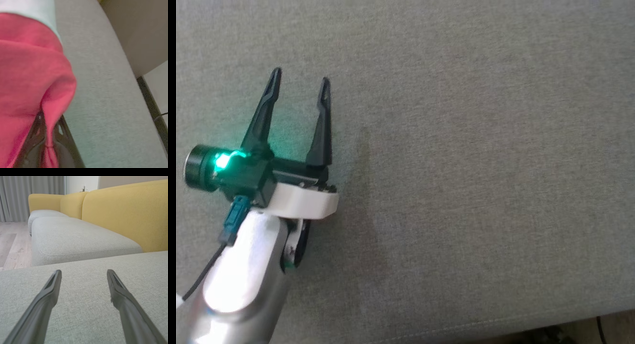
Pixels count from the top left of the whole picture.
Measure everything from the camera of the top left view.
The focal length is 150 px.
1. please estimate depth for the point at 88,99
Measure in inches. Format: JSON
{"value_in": 7.7}
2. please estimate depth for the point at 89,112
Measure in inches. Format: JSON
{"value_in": 7.2}
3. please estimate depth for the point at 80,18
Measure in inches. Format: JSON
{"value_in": 11.1}
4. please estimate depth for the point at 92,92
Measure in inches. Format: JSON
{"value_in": 8.0}
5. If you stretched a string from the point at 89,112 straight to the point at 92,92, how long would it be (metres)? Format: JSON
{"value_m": 0.029}
